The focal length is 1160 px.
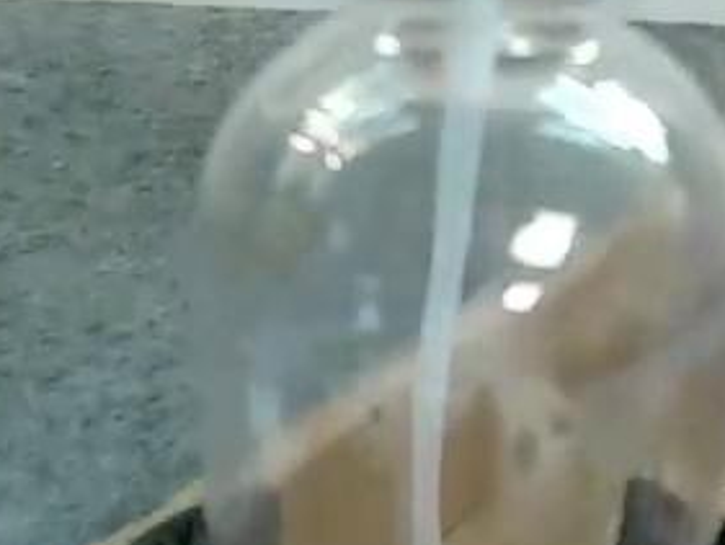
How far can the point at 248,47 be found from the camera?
29.2 centimetres

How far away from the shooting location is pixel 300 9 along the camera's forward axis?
1.017ft

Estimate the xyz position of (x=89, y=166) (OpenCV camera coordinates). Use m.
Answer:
(-0.059, -0.023, 0.255)

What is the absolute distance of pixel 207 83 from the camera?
280 millimetres

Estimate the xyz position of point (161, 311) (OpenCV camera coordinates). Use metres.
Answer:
(-0.038, 0.007, 0.220)

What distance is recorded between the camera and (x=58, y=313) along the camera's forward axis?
0.221 m

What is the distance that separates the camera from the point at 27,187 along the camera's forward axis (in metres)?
0.249

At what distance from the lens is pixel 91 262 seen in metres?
0.232

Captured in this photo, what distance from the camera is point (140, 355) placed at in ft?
0.695

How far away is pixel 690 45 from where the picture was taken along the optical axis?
295mm
